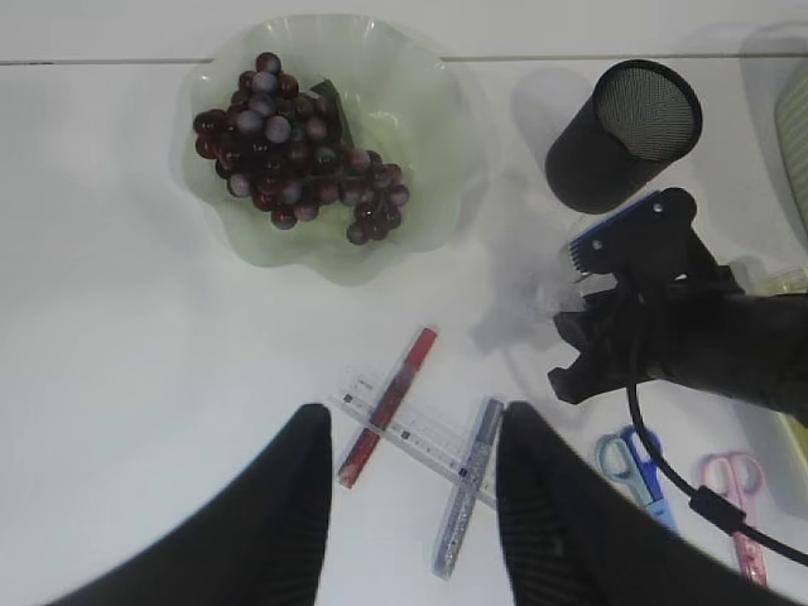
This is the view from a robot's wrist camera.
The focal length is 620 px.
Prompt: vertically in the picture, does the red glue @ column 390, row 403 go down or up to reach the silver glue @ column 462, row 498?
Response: down

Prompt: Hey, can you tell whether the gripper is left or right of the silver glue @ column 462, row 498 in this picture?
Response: left

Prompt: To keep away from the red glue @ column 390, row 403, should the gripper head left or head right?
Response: right

